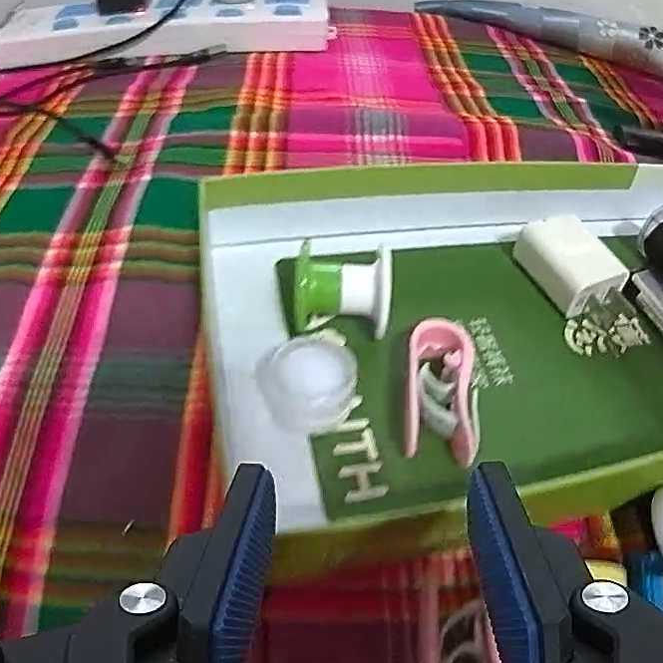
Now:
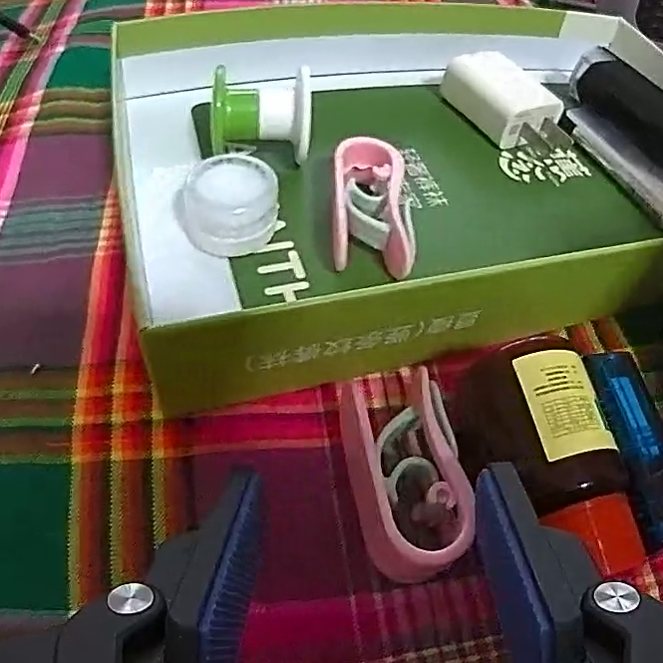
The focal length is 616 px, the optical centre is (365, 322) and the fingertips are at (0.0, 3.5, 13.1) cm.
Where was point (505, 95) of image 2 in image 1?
[575, 269]
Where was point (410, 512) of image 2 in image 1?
out of view
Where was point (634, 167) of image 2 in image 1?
out of view
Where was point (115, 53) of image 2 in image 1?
[203, 202]
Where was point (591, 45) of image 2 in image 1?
[661, 200]
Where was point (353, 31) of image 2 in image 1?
[432, 190]
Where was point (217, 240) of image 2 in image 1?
[299, 420]
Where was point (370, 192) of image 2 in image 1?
[441, 379]
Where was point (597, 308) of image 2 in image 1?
[644, 490]
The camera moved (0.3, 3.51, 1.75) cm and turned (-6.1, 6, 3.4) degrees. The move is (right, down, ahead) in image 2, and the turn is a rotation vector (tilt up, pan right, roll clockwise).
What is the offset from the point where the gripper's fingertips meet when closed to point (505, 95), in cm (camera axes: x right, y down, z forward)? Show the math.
In image 1: (575, 269)
Lens distortion: too large to triangulate
Depth ≈ 21.8 cm
Right of the camera ≈ 5.3 cm
Down from the camera ≈ -8.6 cm
Offset = (right, down, depth) - fingertips = (5.3, -8.6, 21.8) - (0.0, 3.5, 13.1) = (5.3, -12.1, 8.7) cm
Between the fingers? no
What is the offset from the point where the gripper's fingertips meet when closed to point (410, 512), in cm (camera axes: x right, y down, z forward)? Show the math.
In image 1: out of view, so can't triangulate
Depth ≈ 13.0 cm
Right of the camera ≈ 1.0 cm
Down from the camera ≈ 4.2 cm
Offset = (right, down, depth) - fingertips = (1.0, 4.2, 13.0) - (0.0, 3.5, 13.1) = (1.0, 0.7, -0.1) cm
Between the fingers? yes
